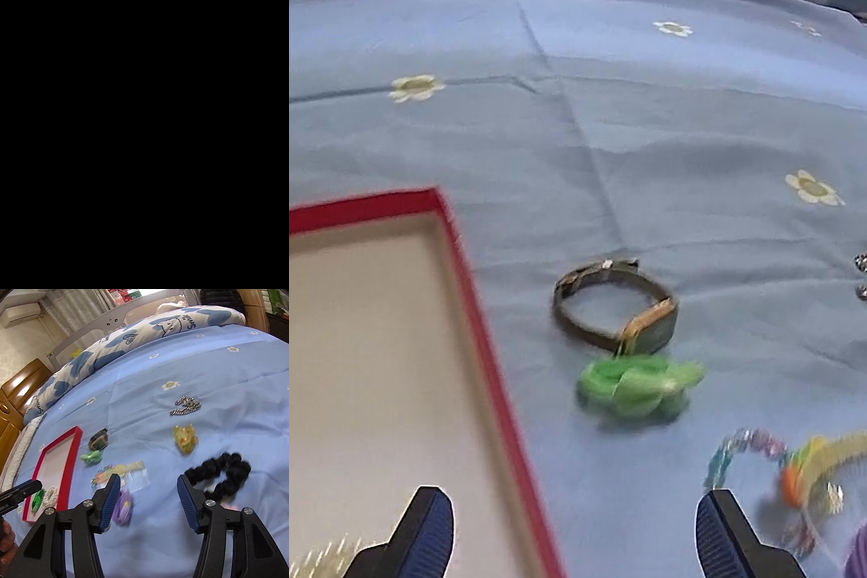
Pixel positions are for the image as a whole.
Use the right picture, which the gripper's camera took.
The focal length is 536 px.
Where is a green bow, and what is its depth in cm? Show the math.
Pixel: (638, 388)
Edges: (576, 388), (692, 388)
Span in pixels = 692 - 576 = 116 px
True span ≈ 5.1 cm
Depth = focal length * true span / span in pixels = 536 * 5.1 / 116 = 23.6 cm
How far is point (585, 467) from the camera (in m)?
0.221
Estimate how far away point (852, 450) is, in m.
0.235
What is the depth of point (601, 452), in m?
0.226
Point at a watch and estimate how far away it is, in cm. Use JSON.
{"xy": [616, 314], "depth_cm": 27.5}
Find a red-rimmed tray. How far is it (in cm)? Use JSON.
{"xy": [492, 385], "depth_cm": 21.7}
